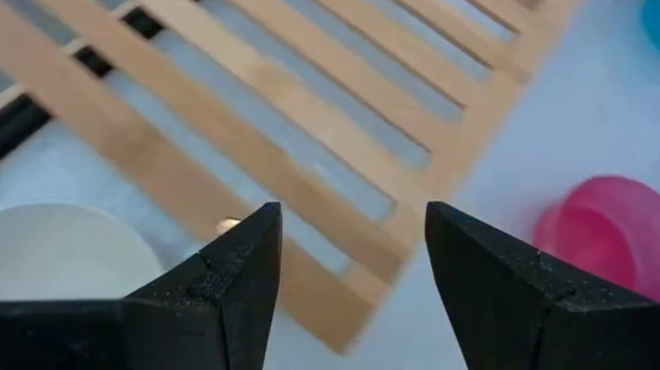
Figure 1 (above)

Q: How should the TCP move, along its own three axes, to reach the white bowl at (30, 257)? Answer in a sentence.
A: My fingers reach the white bowl at (30, 257) once I move 7.8 inches to the left, 3.9 inches down and 4.8 inches forward.
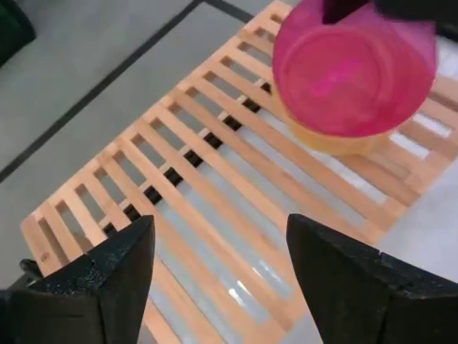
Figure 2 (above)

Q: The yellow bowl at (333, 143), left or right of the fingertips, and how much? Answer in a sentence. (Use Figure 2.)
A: Lining my fingers up with the yellow bowl at (333, 143) takes a sideways move of 4.1 inches to the right.
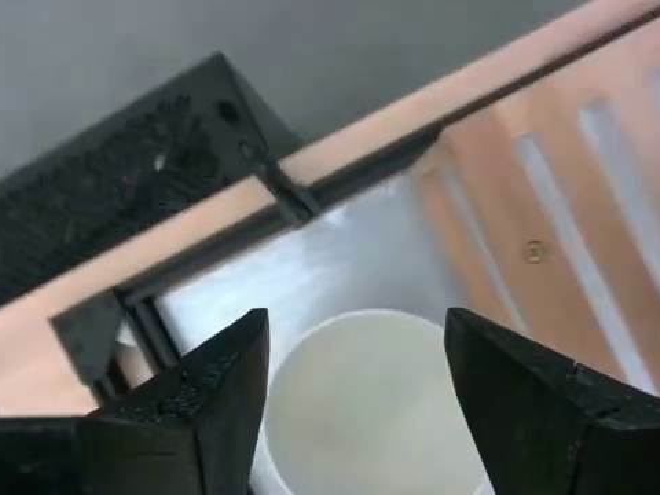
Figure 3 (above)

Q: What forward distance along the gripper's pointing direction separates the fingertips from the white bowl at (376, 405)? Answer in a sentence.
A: The approach depth from the fingertips to the white bowl at (376, 405) is about 7.5 inches.
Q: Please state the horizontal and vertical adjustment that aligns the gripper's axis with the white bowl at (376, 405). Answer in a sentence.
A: For a straight-on approach to the white bowl at (376, 405), shift the end effector 1.4 inches to the right and 7.1 inches down.
